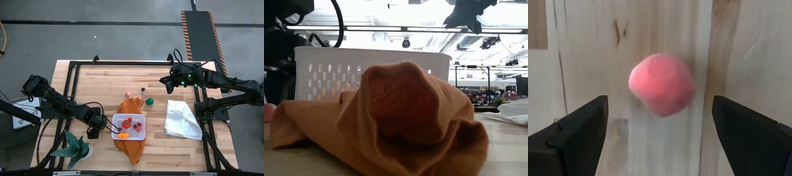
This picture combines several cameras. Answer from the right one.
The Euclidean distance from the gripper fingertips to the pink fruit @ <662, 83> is 0.014 metres.
